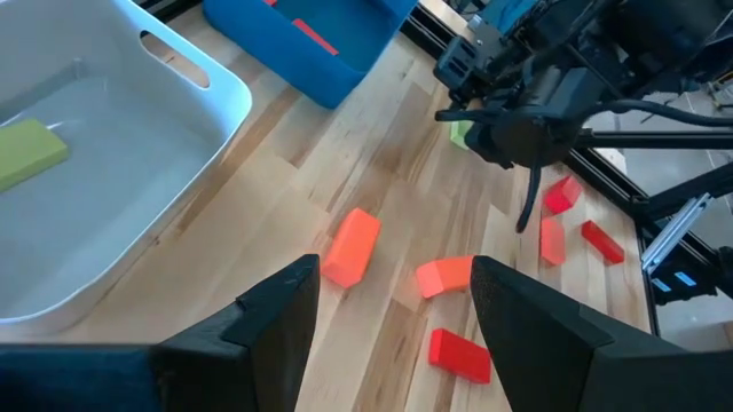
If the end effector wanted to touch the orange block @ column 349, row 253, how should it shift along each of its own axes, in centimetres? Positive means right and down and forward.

(-2.7, 8.4, 18.1)

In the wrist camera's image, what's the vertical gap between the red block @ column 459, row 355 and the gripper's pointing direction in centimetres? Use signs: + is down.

18.3

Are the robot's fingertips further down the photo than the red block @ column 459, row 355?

no

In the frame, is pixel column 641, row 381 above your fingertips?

no

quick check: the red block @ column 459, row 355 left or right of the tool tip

right

